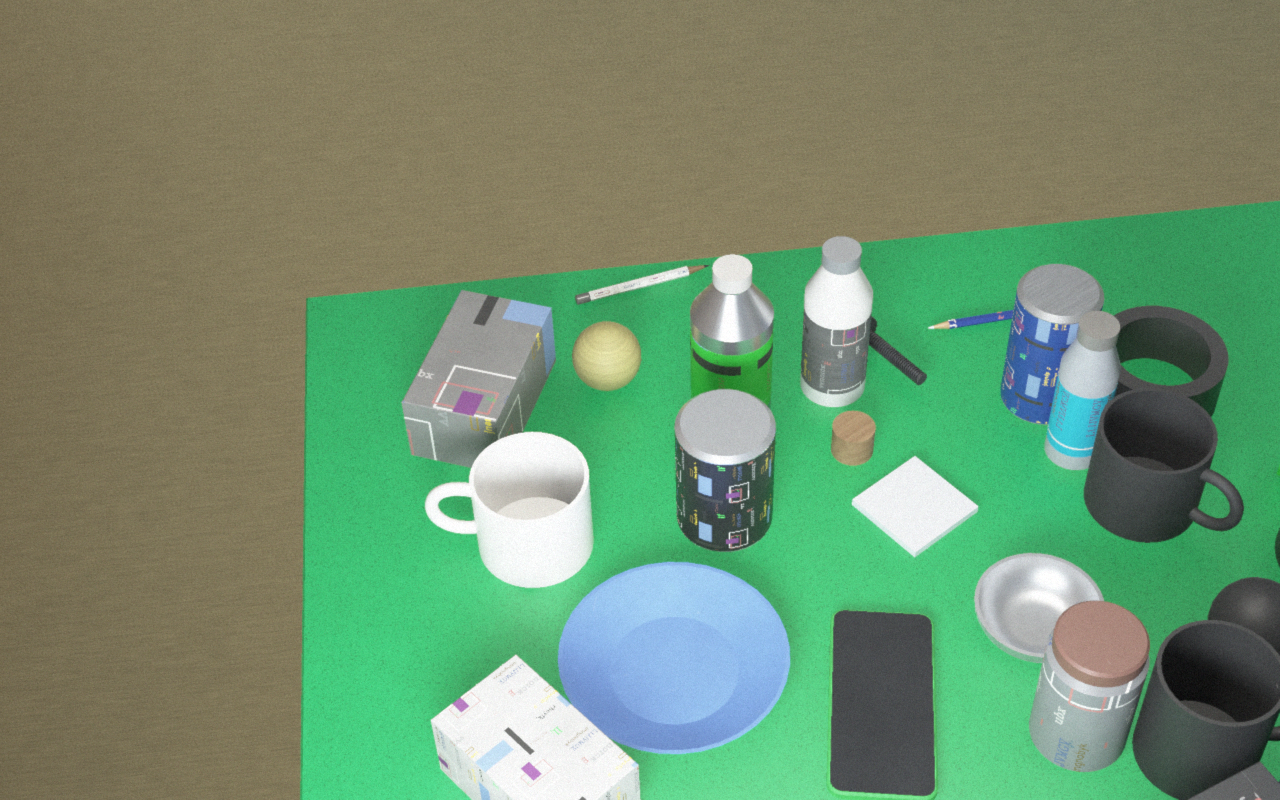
**Question:** Is the pencil at (637, 284) nearer than 3 m to the camera or not?
Options: Yes | No
**Answer:** Yes

**Question:** What's the depth to the bottle at (836, 326)?
Options: 0.67 m | 3.07 m | 0.31 m | 1.44 m
**Answer:** 1.44 m

**Question:** Is the distance from the camera to pixel (1189, 783) greater than the distance to the tile at (915, 506)?
Options: No | Yes
**Answer:** No

